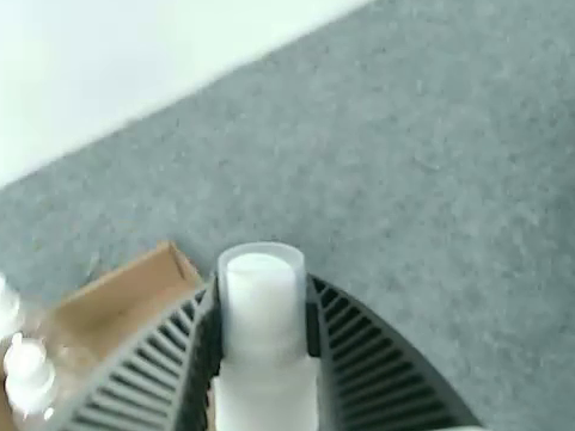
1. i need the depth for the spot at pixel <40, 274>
17.7 in
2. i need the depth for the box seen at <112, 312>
16.4 in
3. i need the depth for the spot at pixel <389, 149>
19.4 in
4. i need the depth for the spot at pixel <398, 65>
21.6 in
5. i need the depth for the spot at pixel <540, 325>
15.9 in
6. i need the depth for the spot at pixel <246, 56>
22.1 in
